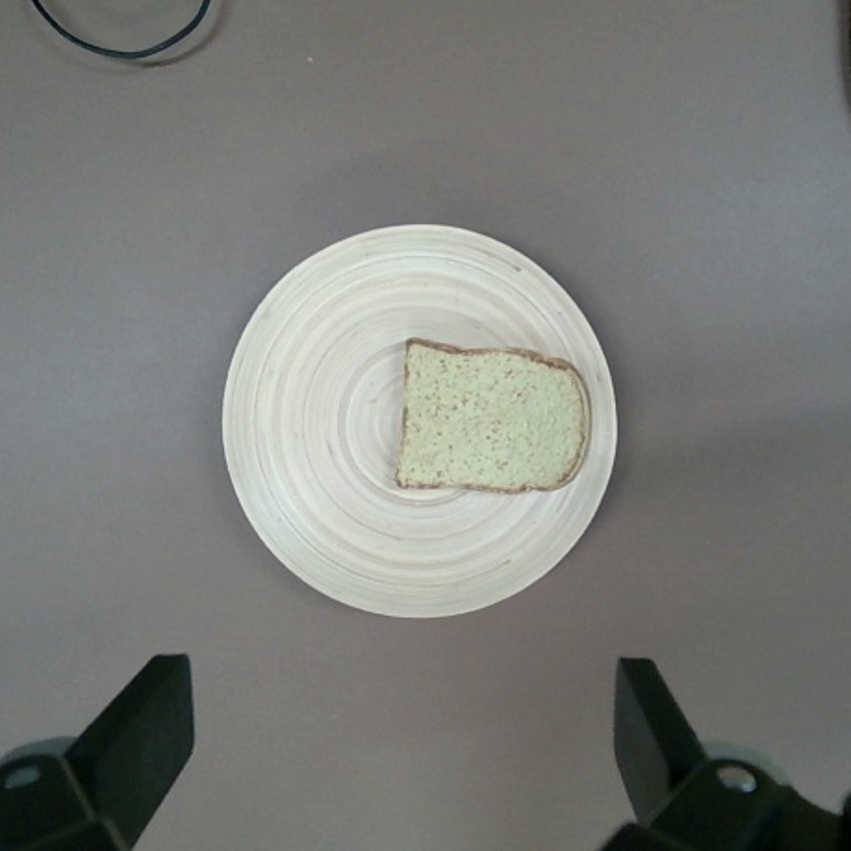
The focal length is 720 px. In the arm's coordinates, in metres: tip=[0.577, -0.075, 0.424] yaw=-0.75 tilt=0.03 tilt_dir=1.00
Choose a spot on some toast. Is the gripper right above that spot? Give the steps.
Toast: pixel (494, 419)
Going straight down, the gripper lands at: (439, 476)
Offset right in the image ≈ 0.043 m
Offset up in the image ≈ 0.044 m
Image right, in the arm's axes = (cos(yaw), sin(yaw)) = (cos(-0.75), sin(-0.75)) = (0.732, -0.682)
Image up, in the arm's axes = (-sin(yaw), cos(yaw)) = (0.682, 0.732)
Move = offset right × image right + offset up × image up = 0.043 × (0.732, -0.682) + 0.044 × (0.682, 0.732) = (0.061, 0.003) m
Target = tip + move = (0.577, -0.075) + (0.061, 0.003) = (0.638, -0.072) m
Length of the move = √(0.061² + 0.003²) = 0.061 m
Lined up (within 0.02 m)? 0.061 ≥ 0.02, so no
